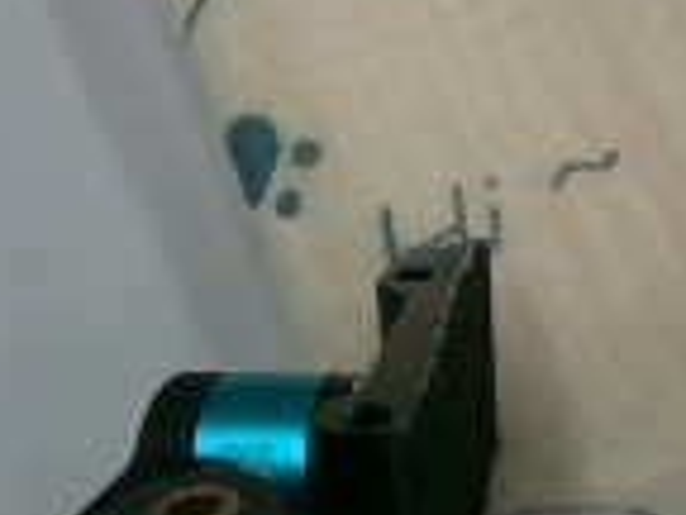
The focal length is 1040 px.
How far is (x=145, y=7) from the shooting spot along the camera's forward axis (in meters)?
0.156

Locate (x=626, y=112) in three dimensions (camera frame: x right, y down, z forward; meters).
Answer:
(0.033, -0.017, 0.118)

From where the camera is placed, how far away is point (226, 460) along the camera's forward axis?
0.078 meters

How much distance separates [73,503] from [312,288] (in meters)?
0.034

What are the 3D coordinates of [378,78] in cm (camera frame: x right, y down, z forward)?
(0.5, -2.2, 13.0)

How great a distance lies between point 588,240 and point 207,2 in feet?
0.212

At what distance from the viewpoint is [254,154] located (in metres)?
0.124

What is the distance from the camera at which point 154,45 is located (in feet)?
0.493

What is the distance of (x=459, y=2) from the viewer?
5.36 inches

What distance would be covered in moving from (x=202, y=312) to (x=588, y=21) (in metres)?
0.059

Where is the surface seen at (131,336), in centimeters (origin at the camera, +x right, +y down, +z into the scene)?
(-2.3, 0.9, 12.7)

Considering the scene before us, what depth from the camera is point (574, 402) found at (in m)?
0.097

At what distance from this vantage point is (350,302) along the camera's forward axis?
0.356ft

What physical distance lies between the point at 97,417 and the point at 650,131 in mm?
69

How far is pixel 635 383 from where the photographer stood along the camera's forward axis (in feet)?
0.315

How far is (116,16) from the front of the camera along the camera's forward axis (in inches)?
6.16

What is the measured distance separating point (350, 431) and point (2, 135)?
0.095 metres
